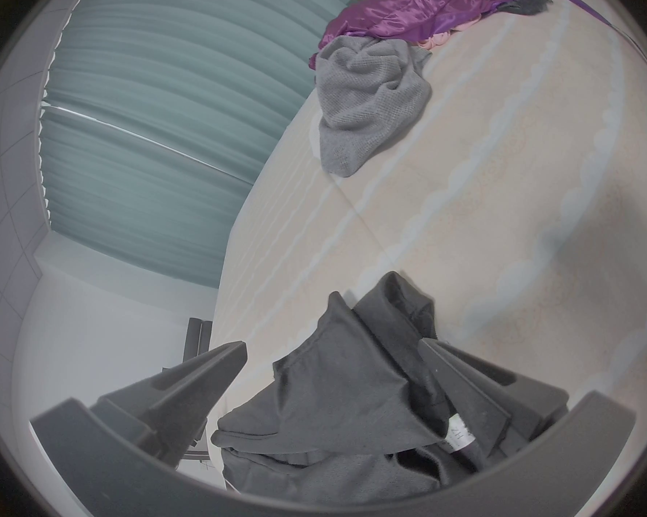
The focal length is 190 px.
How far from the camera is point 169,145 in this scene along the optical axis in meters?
1.045

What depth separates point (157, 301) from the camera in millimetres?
1774

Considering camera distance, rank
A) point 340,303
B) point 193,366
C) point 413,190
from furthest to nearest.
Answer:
point 340,303 → point 413,190 → point 193,366

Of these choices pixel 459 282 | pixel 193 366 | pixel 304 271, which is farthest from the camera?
pixel 304 271

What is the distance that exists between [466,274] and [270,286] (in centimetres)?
30.5

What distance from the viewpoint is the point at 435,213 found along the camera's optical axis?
12.3 centimetres

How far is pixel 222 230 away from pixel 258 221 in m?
1.419

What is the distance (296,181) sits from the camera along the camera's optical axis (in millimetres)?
403

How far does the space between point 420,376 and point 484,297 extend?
60 millimetres

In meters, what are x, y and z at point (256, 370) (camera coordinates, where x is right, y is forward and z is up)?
(-0.117, 0.290, -0.195)

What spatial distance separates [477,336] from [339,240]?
0.156m

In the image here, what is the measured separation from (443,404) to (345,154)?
0.256m

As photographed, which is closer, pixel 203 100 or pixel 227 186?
pixel 203 100

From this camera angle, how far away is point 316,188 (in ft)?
0.984

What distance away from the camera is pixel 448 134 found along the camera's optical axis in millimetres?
125

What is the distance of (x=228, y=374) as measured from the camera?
71 millimetres

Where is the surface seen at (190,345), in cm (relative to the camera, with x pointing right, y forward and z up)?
(-147.8, 172.5, -98.0)

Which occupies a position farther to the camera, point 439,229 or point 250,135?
point 250,135

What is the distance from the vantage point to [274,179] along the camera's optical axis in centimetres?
63.6

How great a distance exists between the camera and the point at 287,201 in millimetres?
408

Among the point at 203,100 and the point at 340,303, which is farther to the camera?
the point at 203,100

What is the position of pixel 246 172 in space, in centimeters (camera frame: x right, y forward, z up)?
(-62.5, 137.1, 68.5)

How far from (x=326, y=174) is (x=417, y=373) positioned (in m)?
0.283
